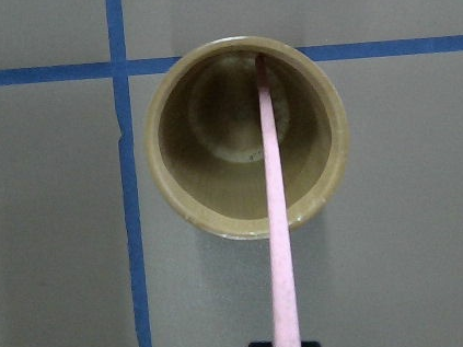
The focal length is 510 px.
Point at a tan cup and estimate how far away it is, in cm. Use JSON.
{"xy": [201, 132], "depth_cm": 30.6}
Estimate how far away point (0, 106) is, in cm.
32.9
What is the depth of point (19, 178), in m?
0.333
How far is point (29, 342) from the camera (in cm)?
34.1
